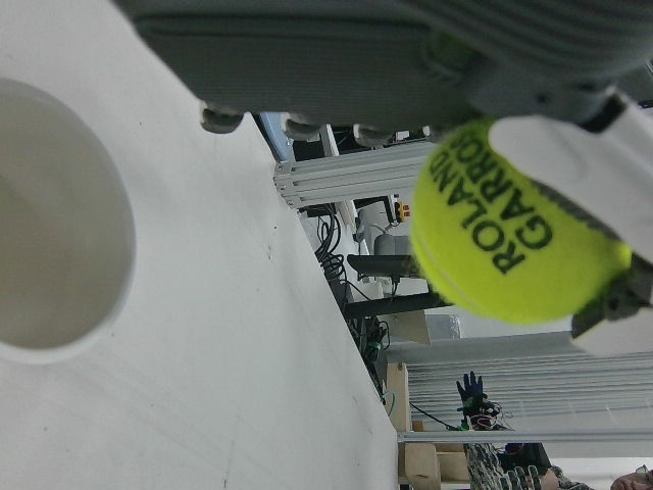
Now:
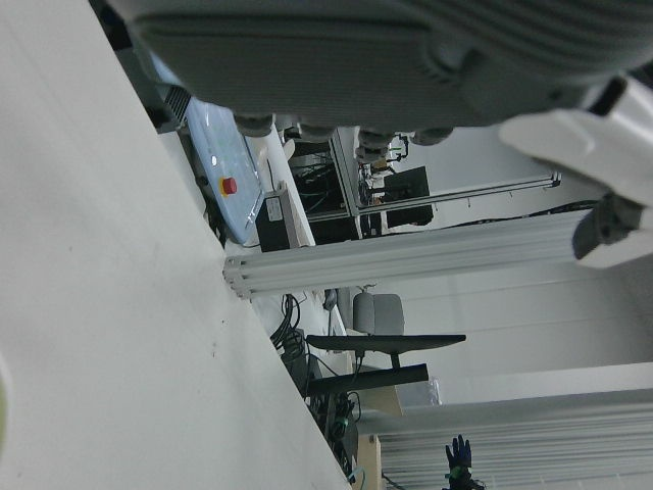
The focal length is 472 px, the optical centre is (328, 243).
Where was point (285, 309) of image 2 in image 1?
[321, 234]
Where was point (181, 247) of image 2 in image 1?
[236, 144]
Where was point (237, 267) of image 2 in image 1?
[287, 174]
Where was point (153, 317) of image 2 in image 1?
[216, 209]
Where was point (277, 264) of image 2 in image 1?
[328, 169]
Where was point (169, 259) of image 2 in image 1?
[227, 155]
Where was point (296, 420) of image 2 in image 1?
[338, 335]
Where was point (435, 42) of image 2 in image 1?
on the gripper
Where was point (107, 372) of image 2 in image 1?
[181, 253]
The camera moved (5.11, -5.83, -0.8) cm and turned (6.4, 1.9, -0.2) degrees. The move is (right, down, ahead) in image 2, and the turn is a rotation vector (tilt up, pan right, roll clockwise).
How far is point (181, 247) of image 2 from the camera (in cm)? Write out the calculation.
In image 1: (236, 144)
Lens distortion: small
Without the rotation = (236, 144) rotated by (-6.4, -1.9, 0.2) degrees = (222, 197)
Shift in y = 197 − 247 = -50 px
Pixels from centre = 197 − 243 = -46 px
Depth = (focal length × move down − pixels from centre × move ahead) / shift = (472 × (-5.83) − (-46) × (-0.8)) / (-50) = (-2751.76 − 36.8) / (-50) = -2788.56 / (-50) = 55.8 cm
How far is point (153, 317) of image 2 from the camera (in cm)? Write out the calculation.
In image 1: (216, 209)
Lens distortion: small
Without the rotation = (216, 209) rotated by (-6.4, -1.9, 0.2) degrees = (200, 261)
Shift in y = 261 − 317 = -56 px
Pixels from centre = 261 − 243 = 18 px
Depth = (focal length × move down − pixels from centre × move ahead) / shift = (472 × (-5.83) − 18 × (-0.8)) / (-56) = (-2751.76 − (-14.4)) / (-56) = -2737.36 / (-56) = 48.9 cm
